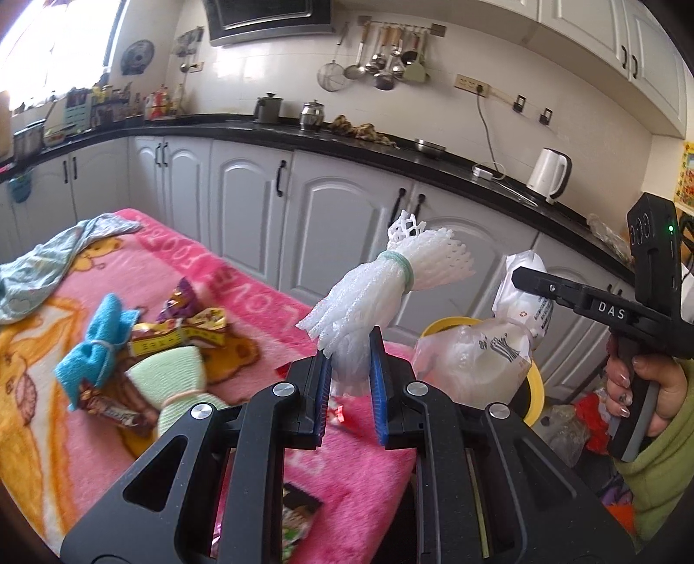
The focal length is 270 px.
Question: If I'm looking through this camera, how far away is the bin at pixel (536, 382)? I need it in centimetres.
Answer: 38.5cm

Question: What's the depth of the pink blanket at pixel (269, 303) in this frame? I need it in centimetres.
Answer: 36.4cm

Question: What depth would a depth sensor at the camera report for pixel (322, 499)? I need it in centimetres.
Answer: 16.7cm

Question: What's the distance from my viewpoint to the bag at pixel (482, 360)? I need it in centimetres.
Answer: 12.8cm

